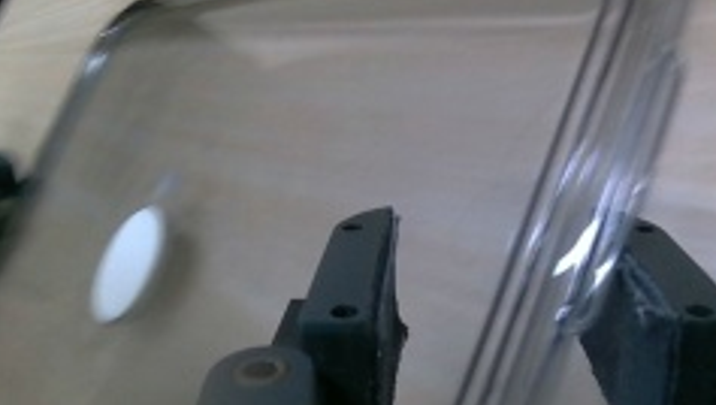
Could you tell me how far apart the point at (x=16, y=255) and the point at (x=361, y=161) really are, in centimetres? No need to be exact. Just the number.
21
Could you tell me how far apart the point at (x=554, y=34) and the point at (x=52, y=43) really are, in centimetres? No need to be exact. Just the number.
36
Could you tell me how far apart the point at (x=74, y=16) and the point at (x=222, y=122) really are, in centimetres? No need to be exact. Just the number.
23
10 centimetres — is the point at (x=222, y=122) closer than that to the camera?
no
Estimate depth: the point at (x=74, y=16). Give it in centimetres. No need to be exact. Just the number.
41
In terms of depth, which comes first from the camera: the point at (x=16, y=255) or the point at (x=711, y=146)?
point at (x=711, y=146)
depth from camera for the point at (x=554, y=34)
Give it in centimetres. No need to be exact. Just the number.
13
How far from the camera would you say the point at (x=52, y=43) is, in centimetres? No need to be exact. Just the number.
42
